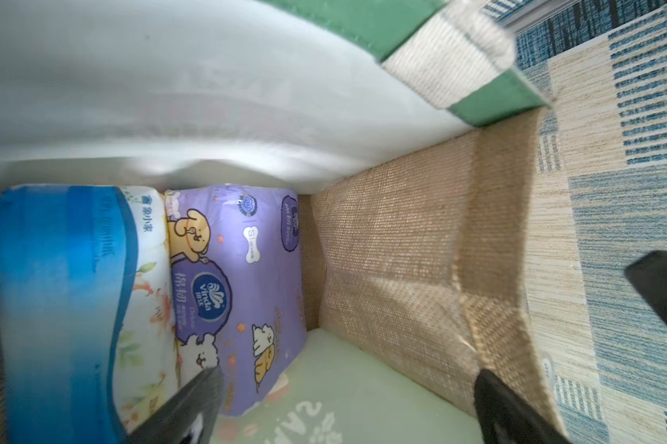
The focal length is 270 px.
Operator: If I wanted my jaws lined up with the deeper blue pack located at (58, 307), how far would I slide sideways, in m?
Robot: left by 0.133
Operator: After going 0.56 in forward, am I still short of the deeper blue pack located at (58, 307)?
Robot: Yes.
